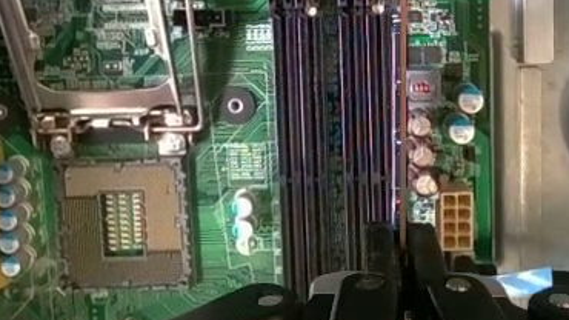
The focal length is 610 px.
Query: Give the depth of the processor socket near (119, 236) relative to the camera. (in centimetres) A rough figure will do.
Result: 19cm
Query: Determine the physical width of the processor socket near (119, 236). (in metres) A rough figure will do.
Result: 0.04m
